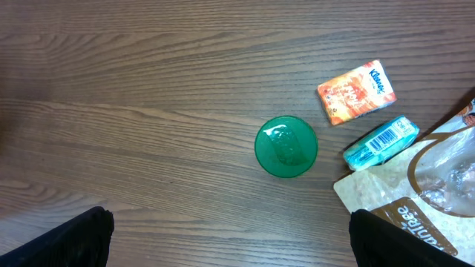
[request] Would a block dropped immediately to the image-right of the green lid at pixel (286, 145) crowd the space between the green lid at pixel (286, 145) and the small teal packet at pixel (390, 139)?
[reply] Yes.
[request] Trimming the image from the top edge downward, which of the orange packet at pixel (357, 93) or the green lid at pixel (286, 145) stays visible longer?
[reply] The green lid.
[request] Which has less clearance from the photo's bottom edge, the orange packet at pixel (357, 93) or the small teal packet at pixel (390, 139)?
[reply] The small teal packet.
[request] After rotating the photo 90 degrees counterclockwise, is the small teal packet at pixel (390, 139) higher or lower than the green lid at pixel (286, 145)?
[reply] Higher.
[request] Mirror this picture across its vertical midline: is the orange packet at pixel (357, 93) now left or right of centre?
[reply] Left.
